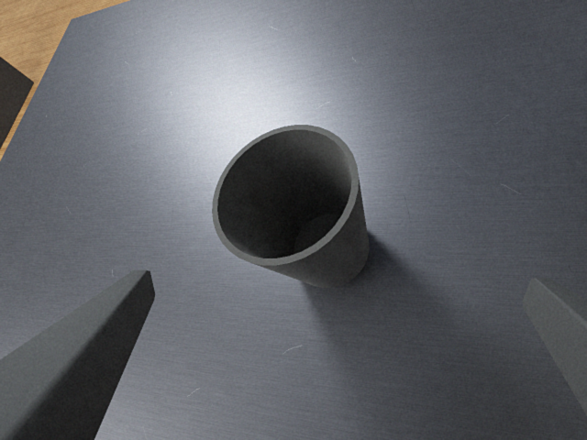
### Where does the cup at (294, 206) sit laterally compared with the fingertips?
0.015 m left

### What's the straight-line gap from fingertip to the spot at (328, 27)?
0.285 m

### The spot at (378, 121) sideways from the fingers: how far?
0.042 m right

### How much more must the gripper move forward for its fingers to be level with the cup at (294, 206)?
0.125 m

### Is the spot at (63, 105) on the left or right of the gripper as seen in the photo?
Left

